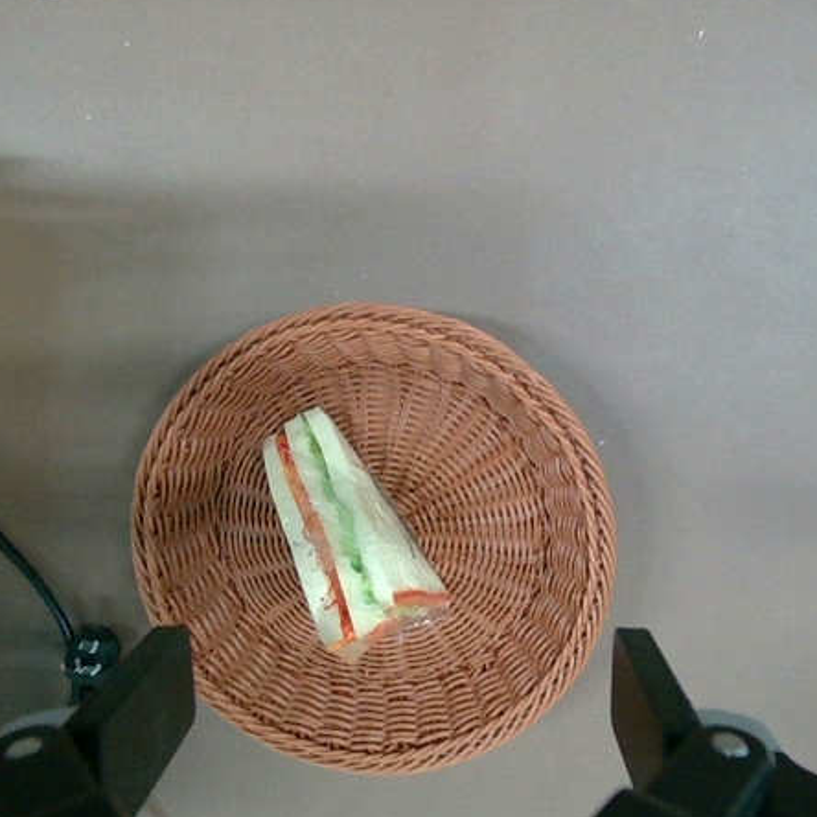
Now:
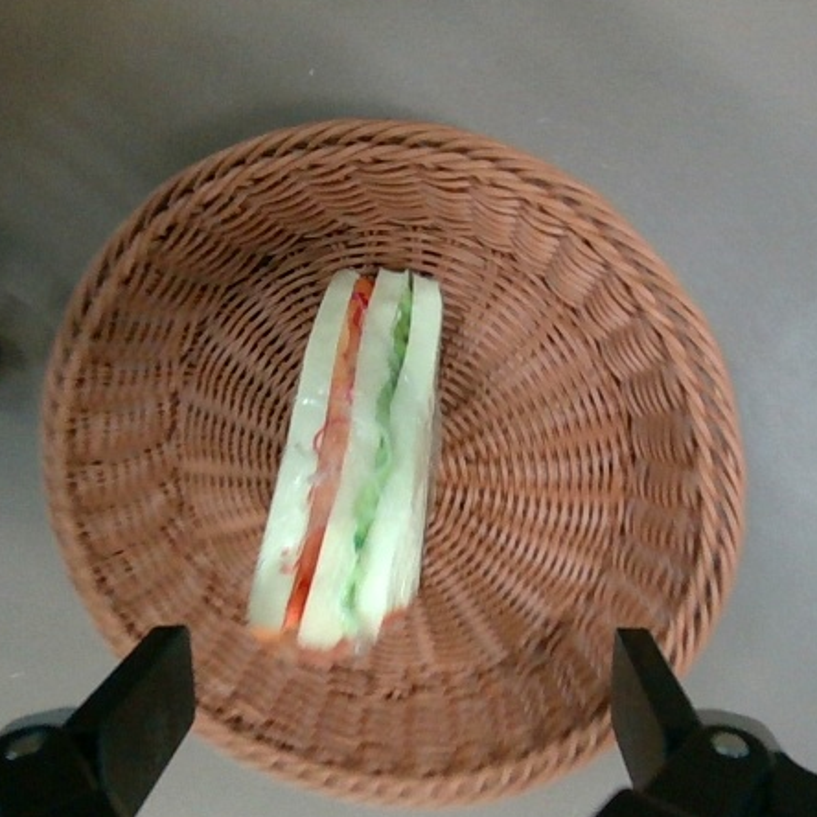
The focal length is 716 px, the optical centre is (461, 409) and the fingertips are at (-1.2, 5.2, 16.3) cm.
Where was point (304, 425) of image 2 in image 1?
[294, 531]
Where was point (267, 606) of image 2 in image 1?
[330, 631]
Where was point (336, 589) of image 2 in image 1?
[359, 598]
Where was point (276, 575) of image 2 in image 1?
[324, 611]
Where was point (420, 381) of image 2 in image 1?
[339, 464]
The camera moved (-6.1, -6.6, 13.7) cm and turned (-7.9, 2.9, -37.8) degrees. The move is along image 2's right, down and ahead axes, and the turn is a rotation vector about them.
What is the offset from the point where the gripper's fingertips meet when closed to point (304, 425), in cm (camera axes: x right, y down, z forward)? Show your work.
Match in image 1: (294, 531)
Lens distortion: small
Without the rotation = (294, 531) rotated by (7.9, -2.9, 37.8) degrees = (249, 299)
Shift in y = 299 - 425 = -126 px
Pixels from centre = 299 - 409 = -110 px
Depth = (focal length * move down - pixels from centre * move ahead) / shift = (716 * (-6.6) - (-110) * 13.7) / (-126) = (-4725.6 - (-1507)) / (-126) = -3218.6 / (-126) = 25.5 cm
Right of the camera = (x - centre x) * depth / focal length = (304 - 461) * 25.5 / 716 = -5.6 cm
Down from the camera = (y - centre y) * depth / focal length = (425 - 409) * 25.5 / 716 = 0.6 cm
Offset = (right, down, depth) - fingertips = (-5.6, 0.6, 25.5) - (-1.2, 5.2, 16.3) = (-4.4, -4.6, 9.2) cm
Between the fingers? no
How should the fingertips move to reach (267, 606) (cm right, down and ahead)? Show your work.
Match in image 1: (330, 631)
Lens distortion: small
Without the rotation = (330, 631) rotated by (7.9, -2.9, 37.8) degrees = (221, 400)
Shift in y = 400 - 606 = -206 px
Pixels from centre = 400 - 409 = -9 px
Depth = (focal length * move down - pixels from centre * move ahead) / shift = (716 * (-6.6) - (-9) * 13.7) / (-206) = (-4725.6 - (-123.3)) / (-206) = -4602.3 / (-206) = 22.3 cm
Right of the camera = (x - centre x) * depth / focal length = (267 - 461) * 22.3 / 716 = -6.0 cm
Down from the camera = (y - centre y) * depth / focal length = (606 - 409) * 22.3 / 716 = 6.1 cm
Offset = (right, down, depth) - fingertips = (-6.0, 6.1, 22.3) - (-1.2, 5.2, 16.3) = (-4.8, 0.9, 6.0) cm
Between the fingers? no
